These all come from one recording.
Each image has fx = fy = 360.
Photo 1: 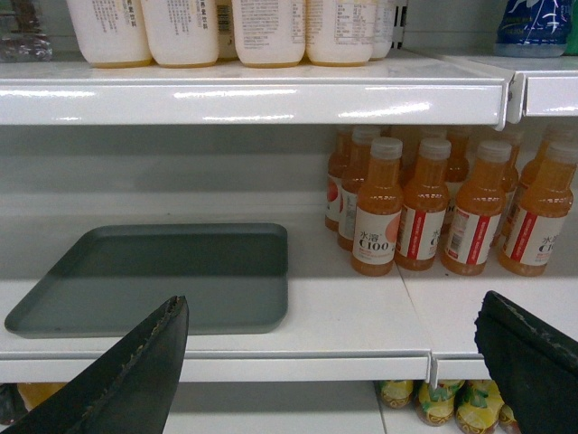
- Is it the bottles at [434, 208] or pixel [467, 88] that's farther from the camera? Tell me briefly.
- The bottles at [434, 208], I'd say.
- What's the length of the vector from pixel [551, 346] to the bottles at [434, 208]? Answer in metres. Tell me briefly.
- Just about 0.443m.
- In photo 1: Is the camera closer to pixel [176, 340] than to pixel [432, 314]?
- Yes
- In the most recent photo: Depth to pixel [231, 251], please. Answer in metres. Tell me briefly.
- 0.590m or so.
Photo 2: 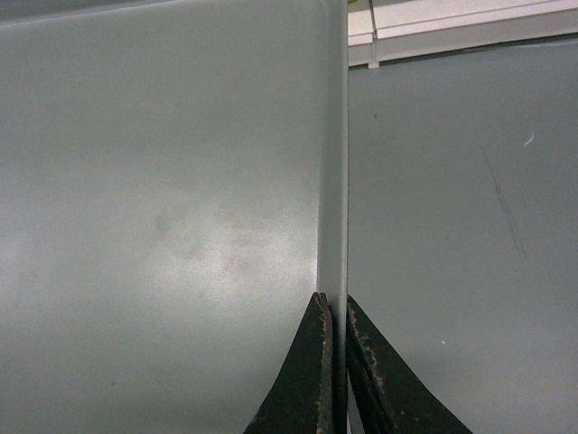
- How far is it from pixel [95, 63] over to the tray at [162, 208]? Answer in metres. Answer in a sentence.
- It comes to 0.088m.
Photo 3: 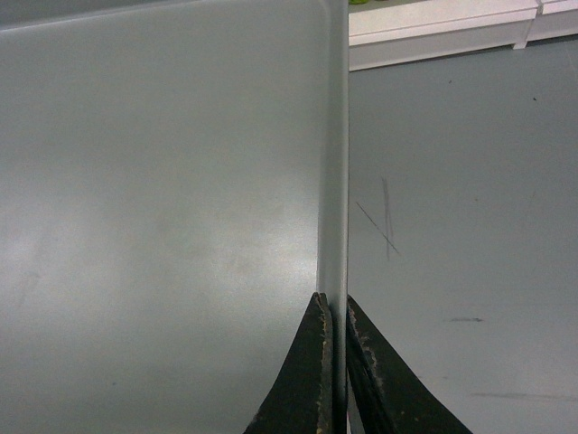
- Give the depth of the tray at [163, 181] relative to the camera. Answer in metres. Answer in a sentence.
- The camera is 0.134m from the tray at [163, 181].
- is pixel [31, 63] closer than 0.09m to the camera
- No
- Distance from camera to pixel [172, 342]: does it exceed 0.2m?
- No
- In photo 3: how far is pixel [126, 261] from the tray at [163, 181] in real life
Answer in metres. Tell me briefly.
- Close to 0.032m.
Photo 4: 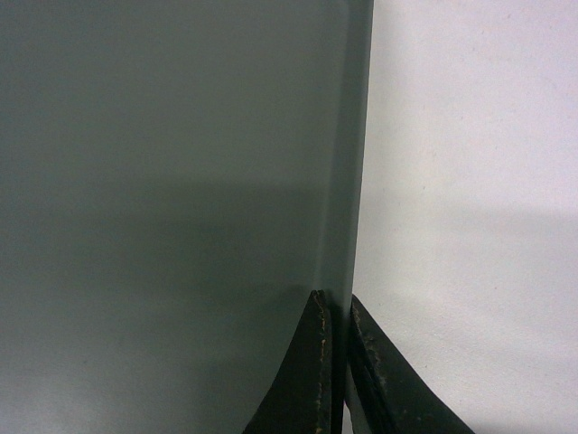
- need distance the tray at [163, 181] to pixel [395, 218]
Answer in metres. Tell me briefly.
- roughly 0.082m
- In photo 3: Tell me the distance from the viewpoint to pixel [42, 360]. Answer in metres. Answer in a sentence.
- Pixel [42, 360] sits about 0.119m away.
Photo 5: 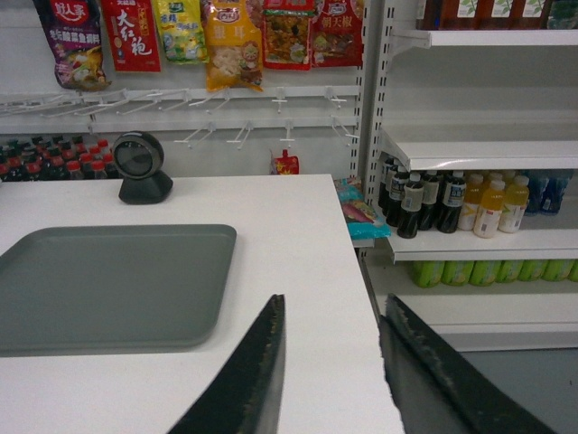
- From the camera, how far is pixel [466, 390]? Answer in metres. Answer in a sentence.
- It's 0.068m away.
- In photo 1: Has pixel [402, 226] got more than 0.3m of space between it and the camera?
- Yes
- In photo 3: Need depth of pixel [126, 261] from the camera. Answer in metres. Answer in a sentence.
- It's roughly 0.123m from the lens.
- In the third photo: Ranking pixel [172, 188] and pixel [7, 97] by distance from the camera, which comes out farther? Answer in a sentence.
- Pixel [7, 97] is farther.
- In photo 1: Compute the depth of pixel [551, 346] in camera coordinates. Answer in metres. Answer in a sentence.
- Its depth is about 0.078m.
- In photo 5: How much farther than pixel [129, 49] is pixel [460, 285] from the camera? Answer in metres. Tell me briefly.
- Roughly 0.284m farther from the camera.
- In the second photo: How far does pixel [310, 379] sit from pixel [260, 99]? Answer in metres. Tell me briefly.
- Roughly 0.106m in a straight line.
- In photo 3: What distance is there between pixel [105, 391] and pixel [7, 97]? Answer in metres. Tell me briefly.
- Close to 0.152m.
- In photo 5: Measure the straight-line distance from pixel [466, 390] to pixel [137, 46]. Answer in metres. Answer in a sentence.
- They're about 1.203m apart.
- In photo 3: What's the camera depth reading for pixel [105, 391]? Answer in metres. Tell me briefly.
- 0.112m.
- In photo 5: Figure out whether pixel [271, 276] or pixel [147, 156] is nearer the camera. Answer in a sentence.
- Pretty sure it's pixel [271, 276].
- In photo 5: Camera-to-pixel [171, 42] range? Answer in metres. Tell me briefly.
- Estimated at 1.023m.
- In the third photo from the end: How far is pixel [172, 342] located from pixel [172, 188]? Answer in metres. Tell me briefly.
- Approximately 0.055m.
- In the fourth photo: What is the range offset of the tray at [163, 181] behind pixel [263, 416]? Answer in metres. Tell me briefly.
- Around 0.059m deeper.
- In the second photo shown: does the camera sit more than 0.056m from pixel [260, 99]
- Yes
